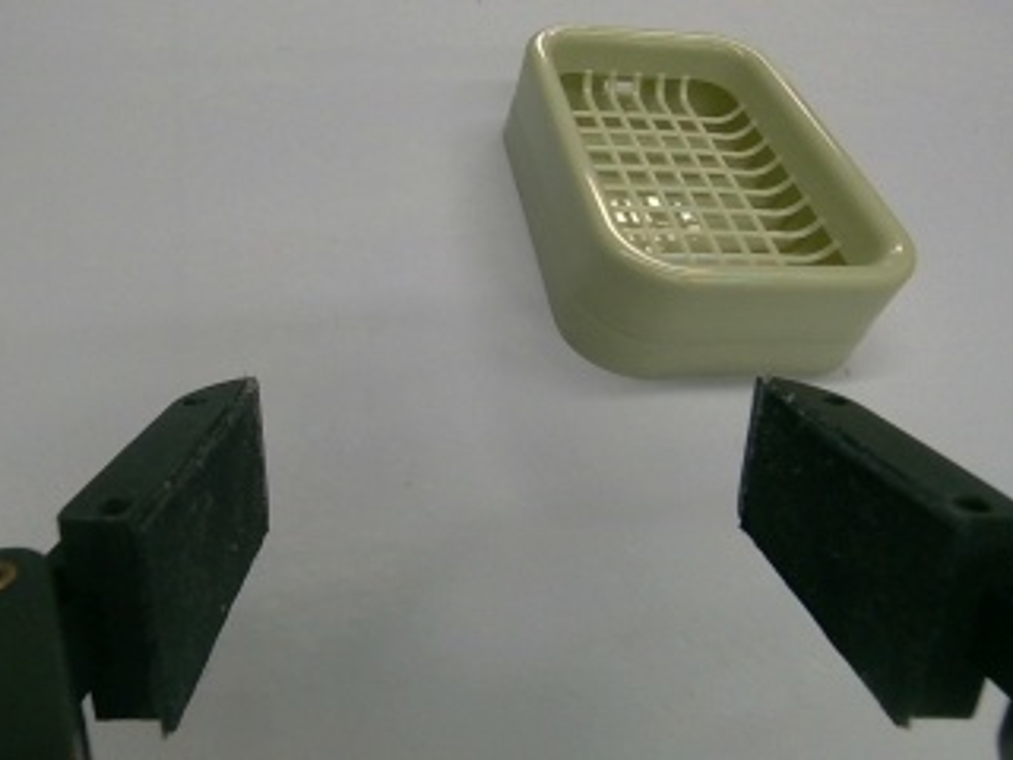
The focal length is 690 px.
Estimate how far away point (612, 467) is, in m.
0.16
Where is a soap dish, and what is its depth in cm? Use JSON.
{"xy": [726, 248], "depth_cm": 19.5}
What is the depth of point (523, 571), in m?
0.14
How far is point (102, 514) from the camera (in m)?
0.07
